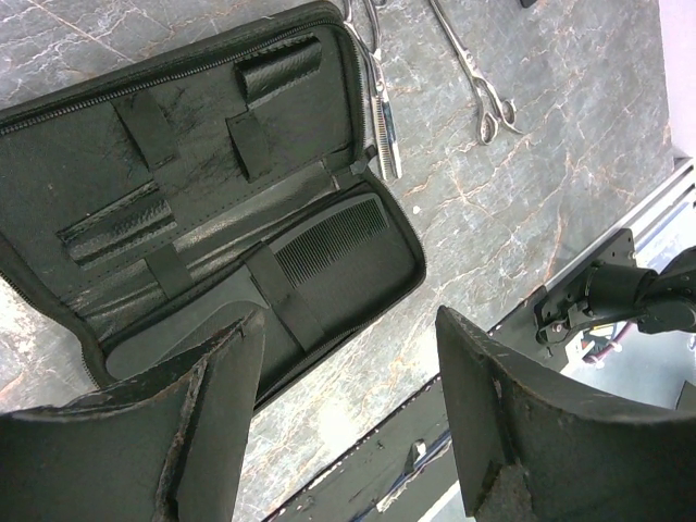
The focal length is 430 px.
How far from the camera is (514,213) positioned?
42.8 cm

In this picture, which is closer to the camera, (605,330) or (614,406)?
(614,406)

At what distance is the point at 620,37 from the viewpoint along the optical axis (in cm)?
49.5

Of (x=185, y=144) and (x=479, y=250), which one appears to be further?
(x=479, y=250)

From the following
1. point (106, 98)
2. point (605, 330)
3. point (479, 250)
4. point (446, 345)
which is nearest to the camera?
point (446, 345)

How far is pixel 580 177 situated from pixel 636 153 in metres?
0.132

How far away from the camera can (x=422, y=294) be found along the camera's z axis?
374 mm

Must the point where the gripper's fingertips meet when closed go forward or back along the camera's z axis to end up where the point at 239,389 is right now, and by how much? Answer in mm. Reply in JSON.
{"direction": "back", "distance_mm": 32}

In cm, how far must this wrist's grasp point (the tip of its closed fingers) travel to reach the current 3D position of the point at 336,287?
15.8

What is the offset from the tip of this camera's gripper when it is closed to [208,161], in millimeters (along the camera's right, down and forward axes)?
(-81, -76, 92)

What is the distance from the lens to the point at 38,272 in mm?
209

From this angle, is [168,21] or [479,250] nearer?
[168,21]

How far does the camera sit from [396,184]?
345mm

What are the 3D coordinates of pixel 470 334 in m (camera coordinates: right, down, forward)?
(0.030, 0.019, 0.112)

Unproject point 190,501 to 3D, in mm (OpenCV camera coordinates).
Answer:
(-32, 47, 83)

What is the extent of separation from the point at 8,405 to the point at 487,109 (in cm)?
41.1

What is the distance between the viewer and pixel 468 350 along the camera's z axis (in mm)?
107

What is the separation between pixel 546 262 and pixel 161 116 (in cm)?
40.5

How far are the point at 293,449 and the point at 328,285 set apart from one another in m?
0.130

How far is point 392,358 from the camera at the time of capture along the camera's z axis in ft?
1.194

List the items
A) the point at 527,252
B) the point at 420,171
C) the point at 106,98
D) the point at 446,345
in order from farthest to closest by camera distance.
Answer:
the point at 527,252 > the point at 420,171 > the point at 106,98 > the point at 446,345

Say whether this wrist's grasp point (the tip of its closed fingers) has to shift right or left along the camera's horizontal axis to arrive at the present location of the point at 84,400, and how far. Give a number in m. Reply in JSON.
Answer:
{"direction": "left", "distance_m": 0.045}

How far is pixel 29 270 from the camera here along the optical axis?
206 millimetres

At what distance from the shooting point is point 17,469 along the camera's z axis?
4.6 cm

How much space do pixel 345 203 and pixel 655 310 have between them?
33.5 centimetres

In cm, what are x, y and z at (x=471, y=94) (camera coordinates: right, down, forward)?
(10.4, -15.0, 37.7)
